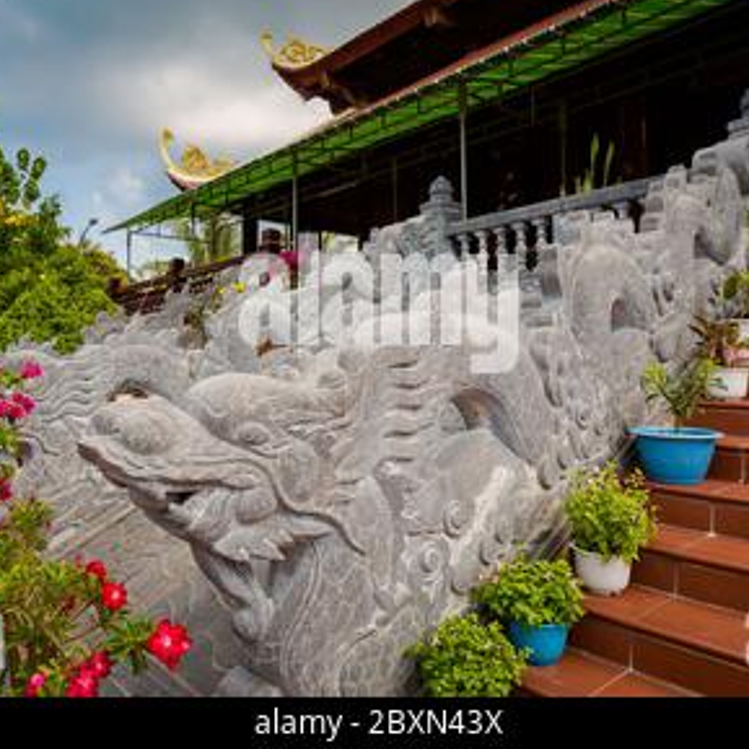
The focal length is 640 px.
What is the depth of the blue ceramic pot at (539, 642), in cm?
241.2
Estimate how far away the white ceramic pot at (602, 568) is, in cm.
269.5
